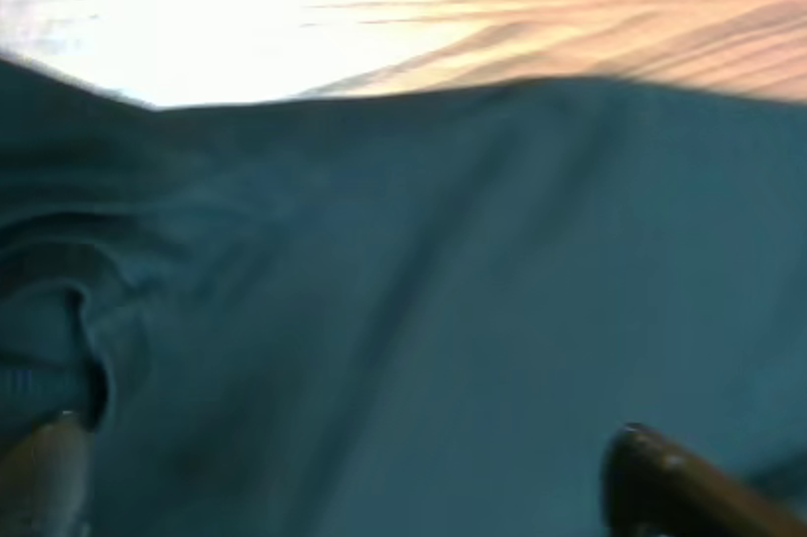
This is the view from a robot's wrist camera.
[request] Robot, how far forward along the tool axis is the black fabric at (357, 299) from your fingertips? No need to be exact.
[reply] approx. 0.11 metres
